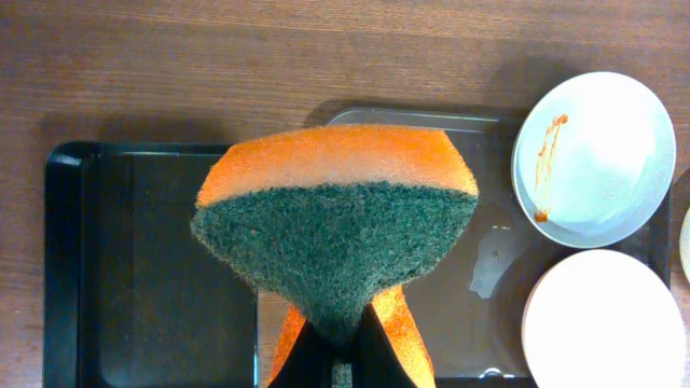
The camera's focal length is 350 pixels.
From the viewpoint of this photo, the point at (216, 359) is 36cm away.
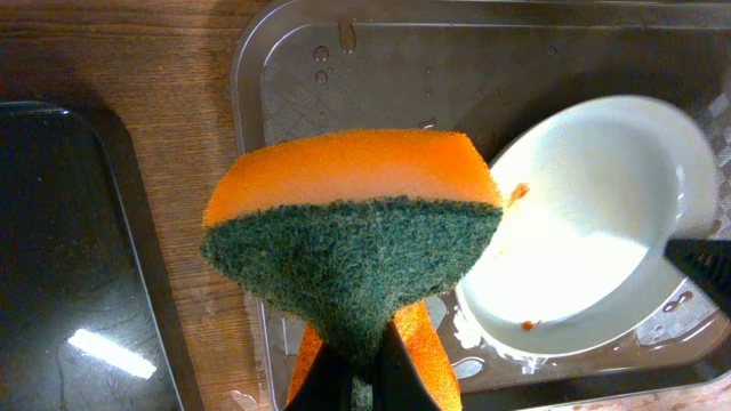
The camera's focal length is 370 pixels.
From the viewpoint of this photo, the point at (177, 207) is 22cm away.
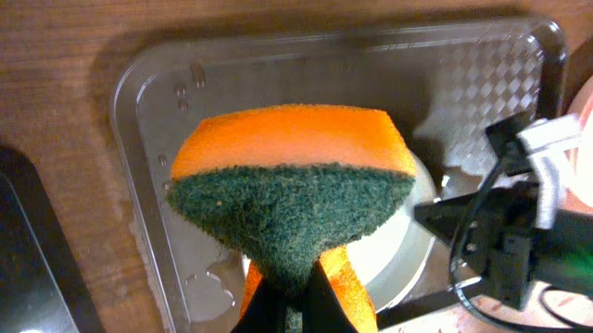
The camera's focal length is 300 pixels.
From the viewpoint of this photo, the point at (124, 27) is 20cm away.
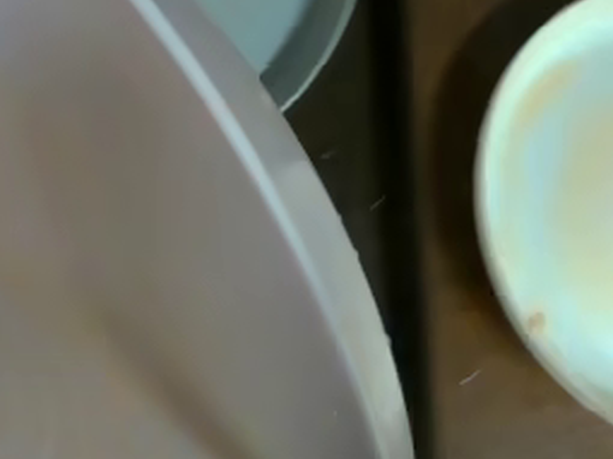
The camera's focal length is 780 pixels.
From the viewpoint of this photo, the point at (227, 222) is 10cm away.
